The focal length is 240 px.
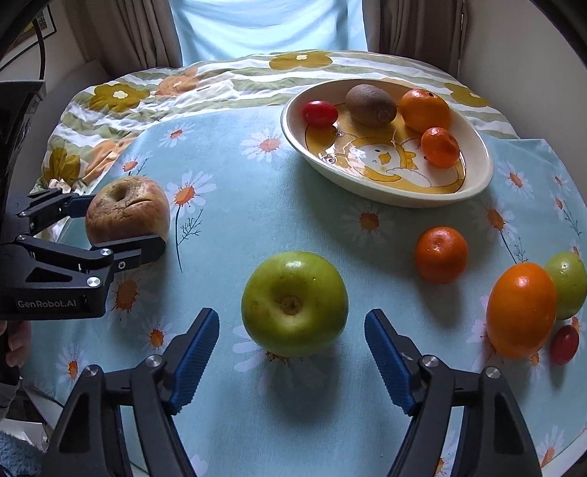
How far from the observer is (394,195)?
0.444 ft

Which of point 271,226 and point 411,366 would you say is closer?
point 411,366

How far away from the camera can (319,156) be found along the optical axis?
0.642 ft

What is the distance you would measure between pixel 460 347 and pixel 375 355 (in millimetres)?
72

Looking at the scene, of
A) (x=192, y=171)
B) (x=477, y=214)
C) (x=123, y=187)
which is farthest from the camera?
(x=192, y=171)

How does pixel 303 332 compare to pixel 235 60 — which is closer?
pixel 303 332

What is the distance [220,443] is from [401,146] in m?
0.28

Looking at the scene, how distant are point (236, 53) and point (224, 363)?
158.8 centimetres

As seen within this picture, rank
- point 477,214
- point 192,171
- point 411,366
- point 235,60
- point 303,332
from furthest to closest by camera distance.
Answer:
point 235,60 > point 192,171 > point 477,214 > point 303,332 > point 411,366

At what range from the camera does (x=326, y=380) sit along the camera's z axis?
0.377 ft

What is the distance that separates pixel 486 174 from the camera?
0.455 feet

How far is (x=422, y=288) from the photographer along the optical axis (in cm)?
13.6

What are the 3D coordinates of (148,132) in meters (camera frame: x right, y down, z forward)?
(-0.213, -0.160, 0.281)

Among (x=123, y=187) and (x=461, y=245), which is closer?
(x=461, y=245)

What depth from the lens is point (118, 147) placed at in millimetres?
649

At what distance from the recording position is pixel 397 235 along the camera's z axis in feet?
0.52

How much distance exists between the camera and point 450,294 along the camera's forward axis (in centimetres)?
13.1

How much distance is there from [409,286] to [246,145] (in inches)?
7.75

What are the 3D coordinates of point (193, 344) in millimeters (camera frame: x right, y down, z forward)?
(-39, 41, 79)

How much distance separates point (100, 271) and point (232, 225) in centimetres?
10.3

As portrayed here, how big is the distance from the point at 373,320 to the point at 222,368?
92 millimetres

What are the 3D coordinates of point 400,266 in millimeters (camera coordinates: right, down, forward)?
(71, 18, 146)

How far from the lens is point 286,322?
0.308ft
